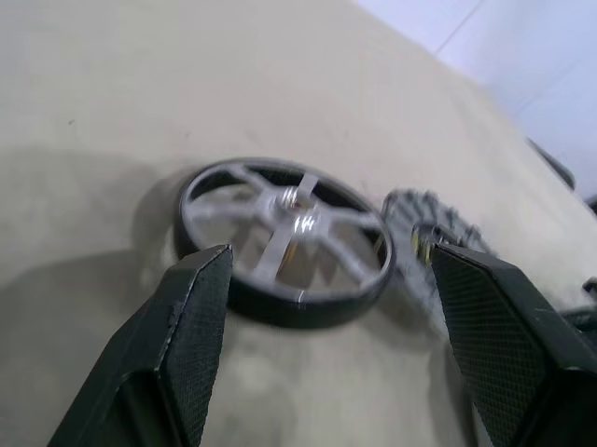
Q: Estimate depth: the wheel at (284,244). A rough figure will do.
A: 13 cm
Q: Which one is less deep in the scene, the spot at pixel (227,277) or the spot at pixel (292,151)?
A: the spot at pixel (227,277)
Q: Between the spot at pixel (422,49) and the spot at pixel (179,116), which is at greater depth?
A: the spot at pixel (422,49)
